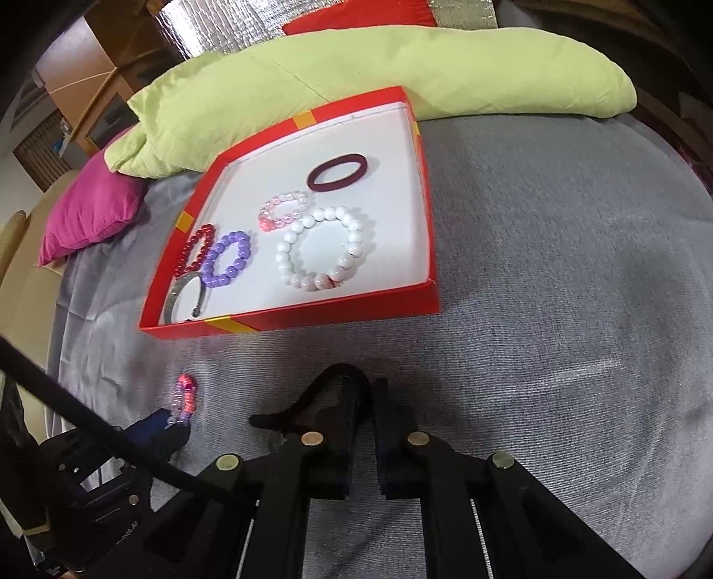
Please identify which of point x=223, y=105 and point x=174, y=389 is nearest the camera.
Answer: point x=174, y=389
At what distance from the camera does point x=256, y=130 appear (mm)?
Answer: 282 millimeters
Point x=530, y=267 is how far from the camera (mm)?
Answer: 137 millimeters
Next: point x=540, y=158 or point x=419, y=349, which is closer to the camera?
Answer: point x=419, y=349
